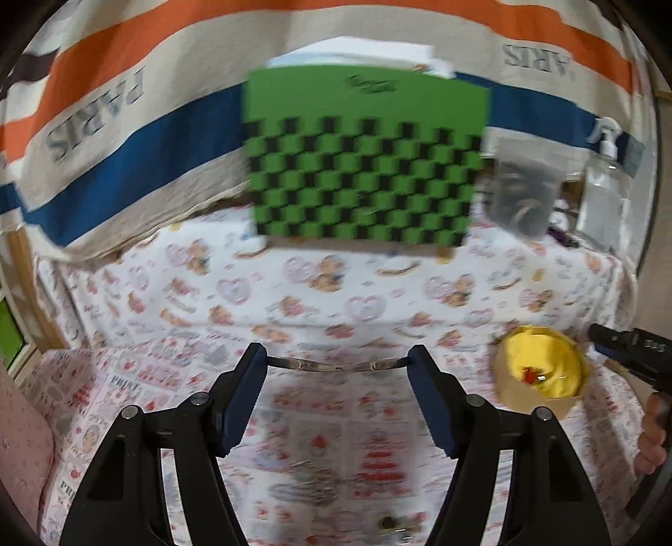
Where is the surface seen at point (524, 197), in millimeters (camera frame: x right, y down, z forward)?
(204, -89, 211)

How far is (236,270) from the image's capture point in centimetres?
23.8

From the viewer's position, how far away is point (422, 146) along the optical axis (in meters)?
0.154

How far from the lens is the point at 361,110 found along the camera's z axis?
0.143 m

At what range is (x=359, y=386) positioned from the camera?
0.237 metres

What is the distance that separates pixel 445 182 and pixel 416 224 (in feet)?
0.133

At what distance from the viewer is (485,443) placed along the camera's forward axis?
0.049 meters

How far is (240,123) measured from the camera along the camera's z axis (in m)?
0.200

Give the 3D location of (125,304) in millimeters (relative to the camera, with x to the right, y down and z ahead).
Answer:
(-285, 33, 266)

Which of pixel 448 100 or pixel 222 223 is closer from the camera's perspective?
pixel 448 100

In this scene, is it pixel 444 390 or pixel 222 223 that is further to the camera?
pixel 222 223

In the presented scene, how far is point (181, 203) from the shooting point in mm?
220

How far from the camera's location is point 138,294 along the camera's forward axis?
0.839 feet

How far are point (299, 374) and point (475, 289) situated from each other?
200 millimetres

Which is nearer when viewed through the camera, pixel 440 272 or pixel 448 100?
pixel 448 100

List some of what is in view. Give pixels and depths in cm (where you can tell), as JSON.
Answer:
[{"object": "clear bottle", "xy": [605, 193]}, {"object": "green checkered box", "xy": [363, 160], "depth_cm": 16.3}]

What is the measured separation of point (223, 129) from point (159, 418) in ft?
0.769

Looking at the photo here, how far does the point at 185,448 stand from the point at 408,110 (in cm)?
20.3
